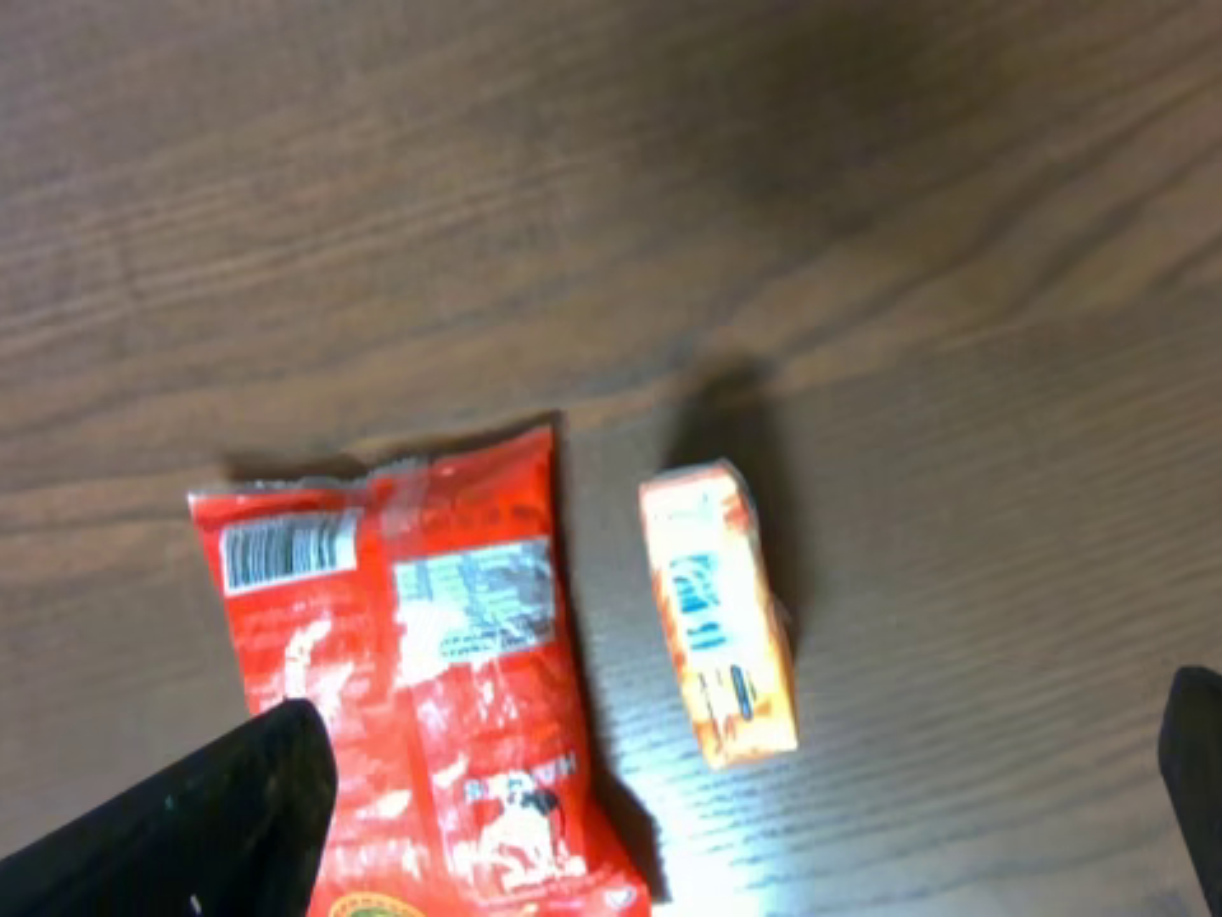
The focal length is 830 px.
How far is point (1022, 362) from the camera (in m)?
0.26
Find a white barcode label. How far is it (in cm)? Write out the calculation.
Position in the image: (283, 548)
Edges: (222, 562), (352, 537)
Size in the image = sqrt((352 - 222)^2 + (562 - 537)^2) = 132 px
Physical size: about 4.0 cm
Depth = focal length * physical size / size in the image = 830 * 4.0 / 132 = 25.2 cm
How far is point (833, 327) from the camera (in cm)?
25.8
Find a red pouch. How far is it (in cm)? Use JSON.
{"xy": [385, 574], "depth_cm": 23.2}
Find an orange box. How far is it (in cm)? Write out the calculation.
Position in the image: (719, 610)
Edges: (682, 468), (757, 757)
Size in the image = sqrt((757 - 682)^2 + (757 - 468)^2) = 299 px
Physical size: about 7.7 cm
Depth = focal length * physical size / size in the image = 830 * 7.7 / 299 = 21.4 cm
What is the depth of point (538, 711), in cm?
23.8
